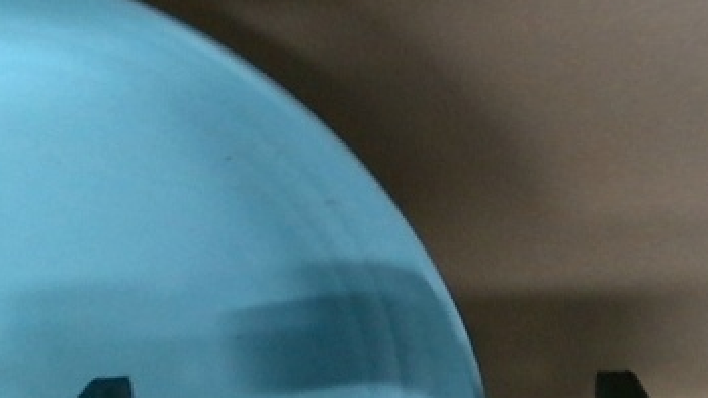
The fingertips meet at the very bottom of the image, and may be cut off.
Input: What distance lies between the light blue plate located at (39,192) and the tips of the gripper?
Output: approx. 7.9 cm
